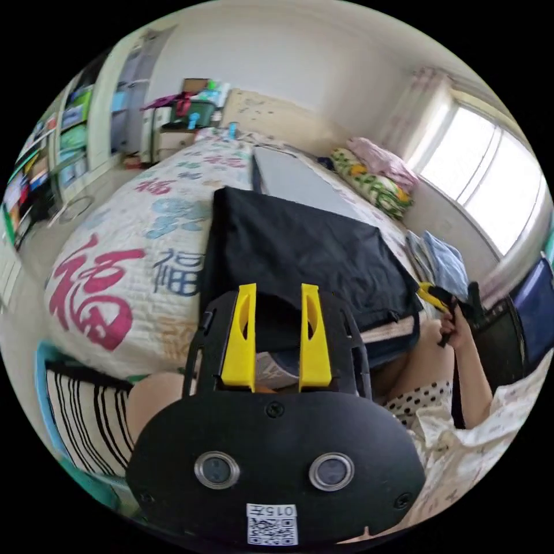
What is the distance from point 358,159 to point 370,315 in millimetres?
1758

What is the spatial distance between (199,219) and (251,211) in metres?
0.11

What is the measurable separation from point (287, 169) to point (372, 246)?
624 millimetres

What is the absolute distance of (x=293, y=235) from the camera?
1.068 ft

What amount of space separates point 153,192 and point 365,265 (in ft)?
1.86

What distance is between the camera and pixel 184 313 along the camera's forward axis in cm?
18.0

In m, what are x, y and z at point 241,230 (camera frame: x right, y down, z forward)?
(-0.064, -0.090, 0.270)

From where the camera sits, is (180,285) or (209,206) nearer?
(180,285)

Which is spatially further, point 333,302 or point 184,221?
point 184,221

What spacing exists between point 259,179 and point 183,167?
29.5 cm

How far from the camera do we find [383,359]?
0.25 metres

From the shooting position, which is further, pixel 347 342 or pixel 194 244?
pixel 194 244

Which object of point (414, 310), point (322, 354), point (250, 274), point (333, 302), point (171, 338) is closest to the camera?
point (322, 354)

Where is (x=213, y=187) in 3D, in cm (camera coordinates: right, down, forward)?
(-18.2, -26.9, 39.2)

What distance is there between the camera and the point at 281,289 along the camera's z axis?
237 mm

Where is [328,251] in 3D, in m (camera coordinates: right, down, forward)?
(0.110, -0.066, 0.340)

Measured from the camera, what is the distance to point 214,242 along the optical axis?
250 mm

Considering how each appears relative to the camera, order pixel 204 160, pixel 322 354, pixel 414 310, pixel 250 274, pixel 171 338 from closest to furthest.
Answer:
pixel 322 354 → pixel 171 338 → pixel 250 274 → pixel 414 310 → pixel 204 160

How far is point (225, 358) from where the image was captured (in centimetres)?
6.8

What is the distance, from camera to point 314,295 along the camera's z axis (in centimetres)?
10.5

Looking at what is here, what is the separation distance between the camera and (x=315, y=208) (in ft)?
1.45

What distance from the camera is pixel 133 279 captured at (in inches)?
6.75

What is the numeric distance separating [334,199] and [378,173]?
0.93 meters
